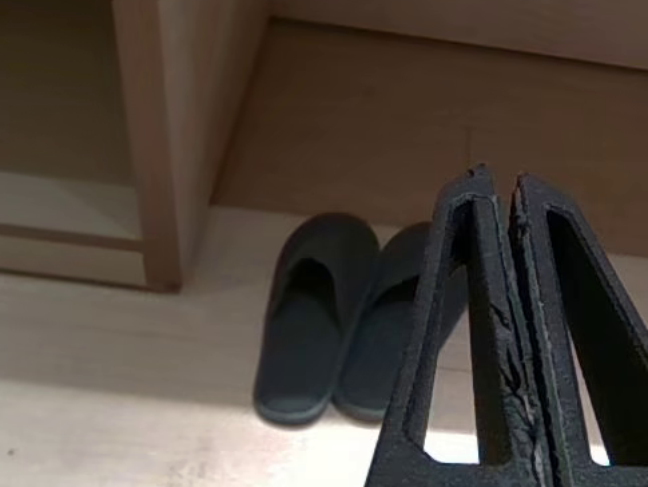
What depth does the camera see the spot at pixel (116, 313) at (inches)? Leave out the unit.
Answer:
35.6
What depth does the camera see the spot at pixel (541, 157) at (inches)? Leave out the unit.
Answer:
42.7
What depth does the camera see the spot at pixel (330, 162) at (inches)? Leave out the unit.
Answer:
42.0
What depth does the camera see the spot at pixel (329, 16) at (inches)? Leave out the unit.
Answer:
49.5
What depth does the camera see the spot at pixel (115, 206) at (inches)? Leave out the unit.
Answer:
35.5
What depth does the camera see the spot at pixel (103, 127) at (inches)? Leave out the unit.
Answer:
38.5
